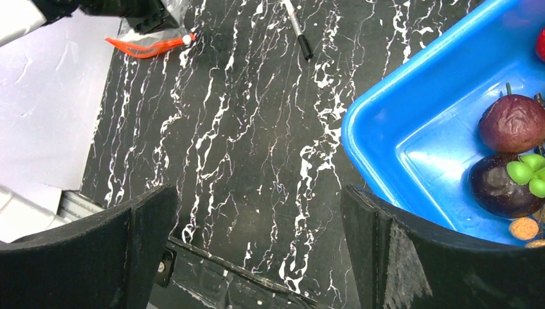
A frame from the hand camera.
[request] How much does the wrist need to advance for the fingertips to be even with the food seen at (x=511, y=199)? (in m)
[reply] about 0.049 m
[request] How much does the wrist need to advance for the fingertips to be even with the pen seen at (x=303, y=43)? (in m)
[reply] about 0.339 m
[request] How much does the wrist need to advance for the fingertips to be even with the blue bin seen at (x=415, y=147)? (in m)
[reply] about 0.150 m
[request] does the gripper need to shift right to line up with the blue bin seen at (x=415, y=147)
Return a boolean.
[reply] true
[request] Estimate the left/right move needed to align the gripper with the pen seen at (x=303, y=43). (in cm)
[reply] right by 6.3 cm
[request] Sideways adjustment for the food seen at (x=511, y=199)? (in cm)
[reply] right by 23.4 cm
